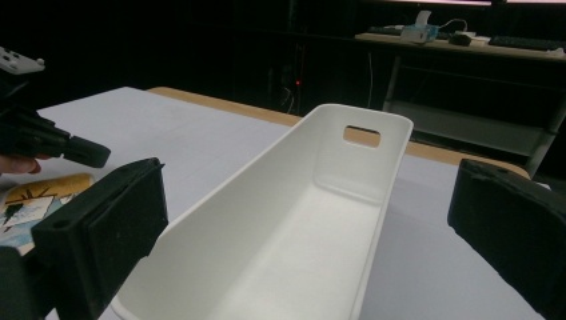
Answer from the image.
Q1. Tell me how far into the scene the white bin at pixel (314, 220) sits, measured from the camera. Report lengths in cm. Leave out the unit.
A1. 29.7

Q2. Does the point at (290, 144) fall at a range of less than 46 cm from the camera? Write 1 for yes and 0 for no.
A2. 1

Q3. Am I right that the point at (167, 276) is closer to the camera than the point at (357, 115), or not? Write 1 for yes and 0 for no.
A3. 1

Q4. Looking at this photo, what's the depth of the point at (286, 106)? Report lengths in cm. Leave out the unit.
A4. 216.0

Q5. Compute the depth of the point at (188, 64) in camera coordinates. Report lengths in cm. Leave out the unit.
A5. 167.0

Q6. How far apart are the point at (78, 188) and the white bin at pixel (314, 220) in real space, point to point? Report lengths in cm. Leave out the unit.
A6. 25.4

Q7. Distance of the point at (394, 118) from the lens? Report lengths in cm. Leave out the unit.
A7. 30.3

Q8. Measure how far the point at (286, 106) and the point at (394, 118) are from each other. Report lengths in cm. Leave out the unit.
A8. 189.3

